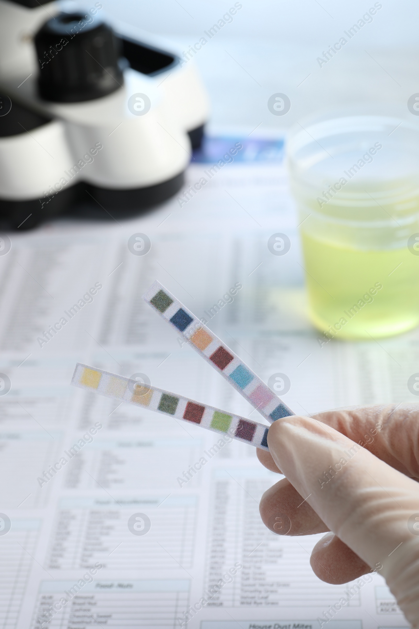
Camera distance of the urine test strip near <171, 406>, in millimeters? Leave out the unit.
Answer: 263
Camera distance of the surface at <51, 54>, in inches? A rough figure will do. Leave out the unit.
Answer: 15
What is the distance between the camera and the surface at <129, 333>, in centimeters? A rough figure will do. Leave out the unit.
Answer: 36
